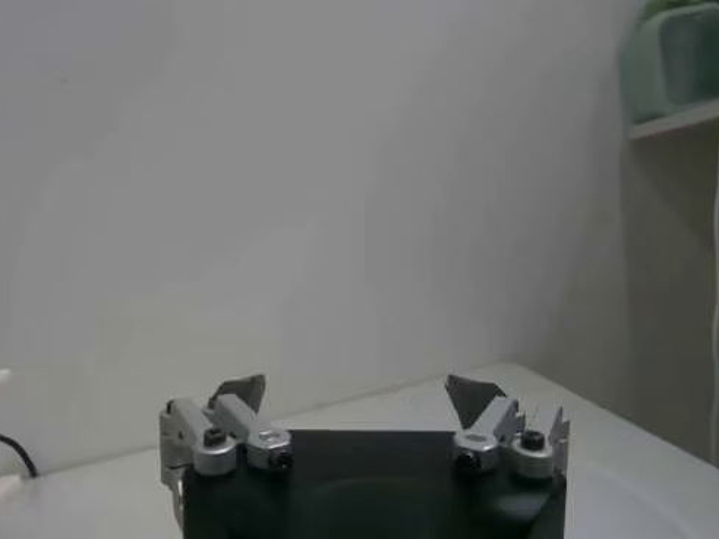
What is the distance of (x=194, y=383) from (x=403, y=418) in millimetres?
266

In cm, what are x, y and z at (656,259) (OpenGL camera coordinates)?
(43.8, 1.4, -73.7)

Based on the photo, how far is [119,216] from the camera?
576 mm

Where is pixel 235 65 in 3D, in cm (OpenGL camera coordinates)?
(-15.4, 25.1, -59.2)

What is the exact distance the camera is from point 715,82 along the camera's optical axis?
678 millimetres

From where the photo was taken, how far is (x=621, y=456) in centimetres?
39.9

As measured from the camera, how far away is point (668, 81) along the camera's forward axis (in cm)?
66.0

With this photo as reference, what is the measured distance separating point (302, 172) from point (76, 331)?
34.1cm

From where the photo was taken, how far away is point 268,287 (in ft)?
2.02

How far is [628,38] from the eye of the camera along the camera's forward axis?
695 mm

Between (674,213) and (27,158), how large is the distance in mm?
877

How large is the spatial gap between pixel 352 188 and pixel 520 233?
24.6cm

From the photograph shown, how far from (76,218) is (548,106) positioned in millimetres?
631

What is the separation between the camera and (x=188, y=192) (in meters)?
0.59

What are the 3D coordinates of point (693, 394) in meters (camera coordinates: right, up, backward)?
(0.517, -0.195, -0.773)

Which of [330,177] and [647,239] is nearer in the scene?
[330,177]

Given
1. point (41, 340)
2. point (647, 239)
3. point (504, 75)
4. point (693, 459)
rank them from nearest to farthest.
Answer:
point (693, 459) < point (41, 340) < point (504, 75) < point (647, 239)

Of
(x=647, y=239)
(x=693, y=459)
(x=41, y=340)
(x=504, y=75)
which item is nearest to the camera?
(x=693, y=459)

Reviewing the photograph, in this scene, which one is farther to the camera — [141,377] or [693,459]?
[141,377]

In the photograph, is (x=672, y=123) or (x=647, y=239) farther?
(x=647, y=239)

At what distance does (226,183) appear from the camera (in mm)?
599

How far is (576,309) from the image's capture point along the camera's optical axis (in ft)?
2.34

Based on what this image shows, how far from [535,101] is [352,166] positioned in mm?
270
